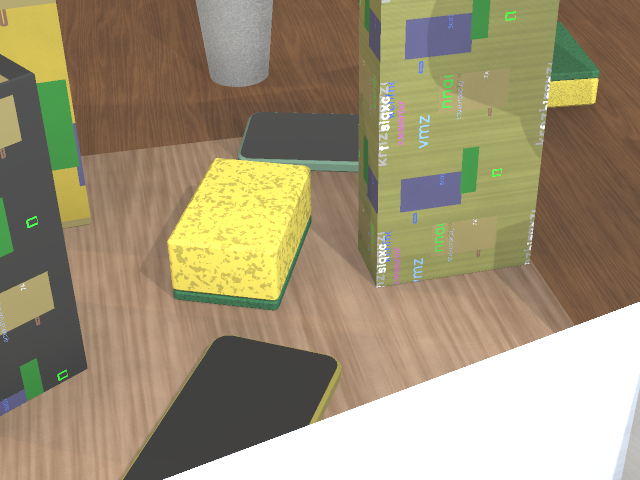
Let me know the depth of the sponge located at (x=241, y=234). (in m) Answer in a sentence.

In this image, the depth of the sponge located at (x=241, y=234) is roughly 0.583 metres.

Let me know the depth of the spot at pixel (x=524, y=74). (in m) Answer in a sentence.

In this image, the depth of the spot at pixel (x=524, y=74) is roughly 0.552 metres.

Let me know the depth of the spot at pixel (x=277, y=50). (in m) Answer in a sentence.

In this image, the depth of the spot at pixel (x=277, y=50) is roughly 0.884 metres.

Let me know the depth of the spot at pixel (x=123, y=311). (in m) Answer in a sentence.

In this image, the depth of the spot at pixel (x=123, y=311) is roughly 0.594 metres.

Let me know the depth of the spot at pixel (x=505, y=195). (in m) Answer in a sentence.

In this image, the depth of the spot at pixel (x=505, y=195) is roughly 0.592 metres.

Let me know the depth of the spot at pixel (x=352, y=196). (in m) Answer in a sentence.

In this image, the depth of the spot at pixel (x=352, y=196) is roughly 0.690 metres.

what depth is the spot at pixel (x=290, y=79) at
(in m) Answer in a sentence.

The depth of the spot at pixel (x=290, y=79) is 0.838 metres.

Quick one: depth of the spot at pixel (x=501, y=463), in m? Answer in a sentence.

The spot at pixel (x=501, y=463) lies at roughly 0.394 metres from the camera.

